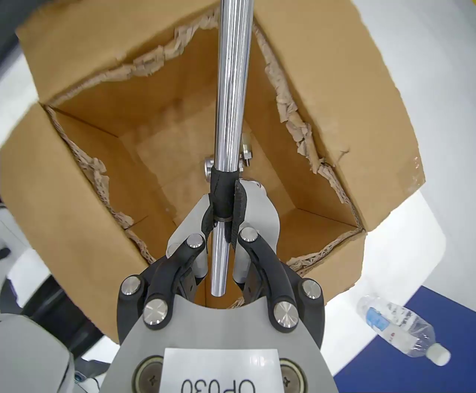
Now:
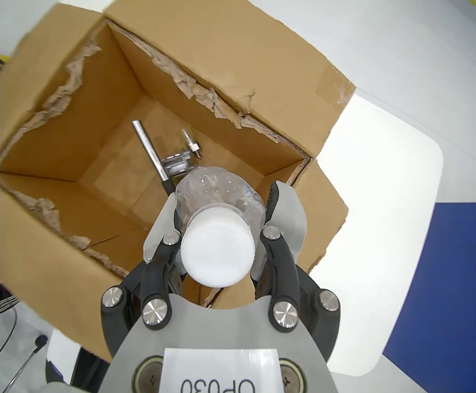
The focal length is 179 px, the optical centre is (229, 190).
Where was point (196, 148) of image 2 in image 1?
[249, 157]
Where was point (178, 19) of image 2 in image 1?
[311, 40]
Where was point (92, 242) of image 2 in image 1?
[133, 223]
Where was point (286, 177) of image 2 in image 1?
[332, 234]
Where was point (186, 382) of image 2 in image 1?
on the gripper
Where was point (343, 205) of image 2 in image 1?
[359, 270]
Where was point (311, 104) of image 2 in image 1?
[386, 182]
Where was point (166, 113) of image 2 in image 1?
hidden
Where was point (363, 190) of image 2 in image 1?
[369, 254]
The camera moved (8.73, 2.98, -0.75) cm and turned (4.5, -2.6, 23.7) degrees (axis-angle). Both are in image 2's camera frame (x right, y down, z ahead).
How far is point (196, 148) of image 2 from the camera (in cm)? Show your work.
In image 1: (249, 157)
Lens distortion: small
Corrected for the turn = (249, 157) rotated by (-4.5, 2.6, -23.7) degrees = (245, 164)
Disparity in x = 245 − 196 = 49 px
Pixels from centre = 245 − 229 = 16 px
Depth = (focal length × move right − pixels from centre × move ahead) ÷ disparity = (179 × 8.73 − 16 × (-0.75)) ÷ 49 = (1562.67 − (-12)) ÷ 49 = 1574.67 ÷ 49 = 32.1 cm
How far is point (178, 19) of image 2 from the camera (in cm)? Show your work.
In image 1: (311, 40)
Lens distortion: too large to triangulate
Depth ≈ 19.7 cm
